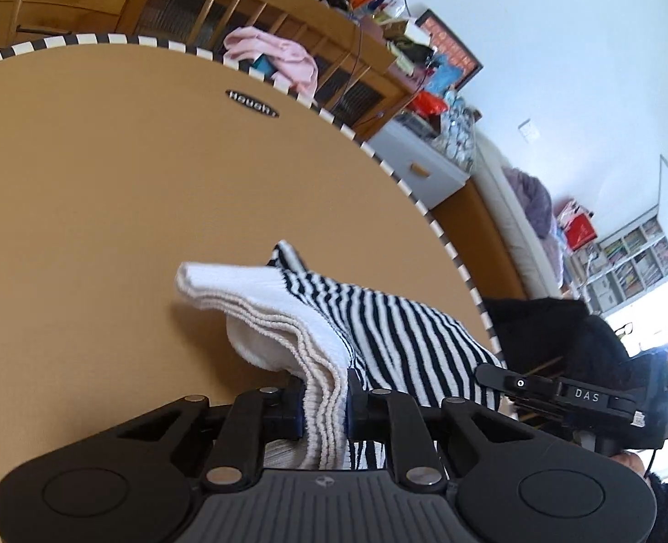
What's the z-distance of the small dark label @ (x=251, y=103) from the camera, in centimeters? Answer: 36.8
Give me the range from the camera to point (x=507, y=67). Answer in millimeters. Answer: 1216
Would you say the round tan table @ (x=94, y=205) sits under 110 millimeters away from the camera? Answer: No.
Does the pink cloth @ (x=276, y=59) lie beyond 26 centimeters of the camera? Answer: Yes.
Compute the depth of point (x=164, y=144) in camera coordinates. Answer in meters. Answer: 0.249
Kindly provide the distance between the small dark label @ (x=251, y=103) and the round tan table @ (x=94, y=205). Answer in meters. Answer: 0.250
